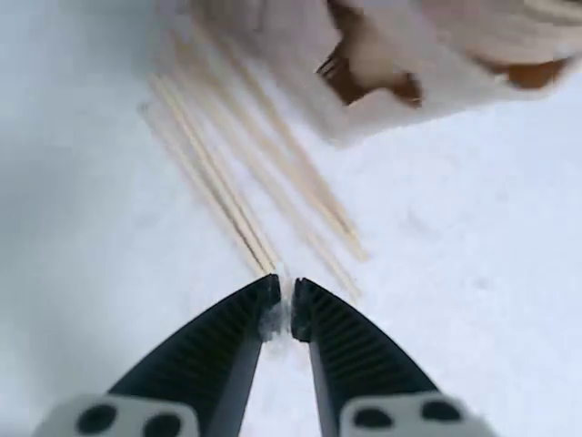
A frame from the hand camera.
**Which is further off, the surface at [252, 418] or the surface at [558, 194]? Answer in a sentence.**
Between the surface at [252, 418] and the surface at [558, 194], the more distant from the lens is the surface at [558, 194].

**How far away does the surface at [425, 164] sit from the point where this was shot? Answer in a sentence.**
The surface at [425, 164] is at a depth of 296 mm.

**How far into the scene is the surface at [314, 134], counting from the camera? Answer in a sentence.**
Measured from the camera, the surface at [314, 134] is 280 mm away.

**distance the surface at [456, 153] and the surface at [314, 134]
Answer in a sentence.**
The estimated distance from the surface at [314, 134] to the surface at [456, 153] is 107 mm.

